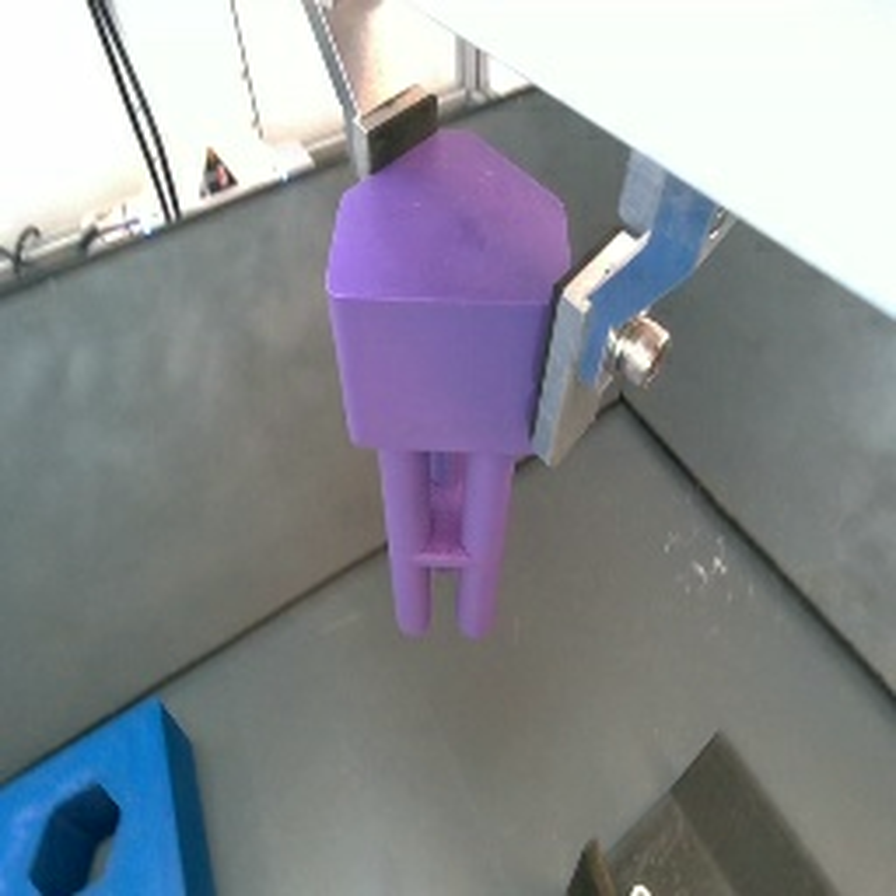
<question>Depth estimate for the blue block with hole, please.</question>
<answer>12.2 inches</answer>
